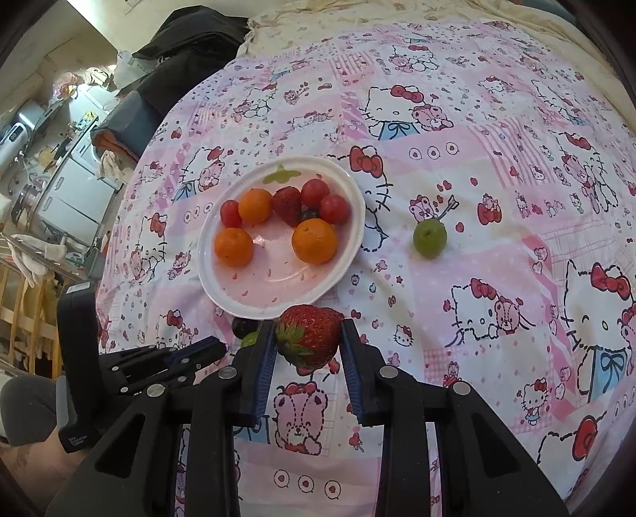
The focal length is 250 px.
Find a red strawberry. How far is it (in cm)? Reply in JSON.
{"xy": [286, 201], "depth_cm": 25.8}
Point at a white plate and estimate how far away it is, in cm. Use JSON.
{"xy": [274, 282], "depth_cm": 25.5}
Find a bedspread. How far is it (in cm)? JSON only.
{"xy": [464, 124], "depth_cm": 21.3}
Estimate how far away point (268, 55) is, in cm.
58.5
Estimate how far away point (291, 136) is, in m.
0.32
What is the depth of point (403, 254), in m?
0.21
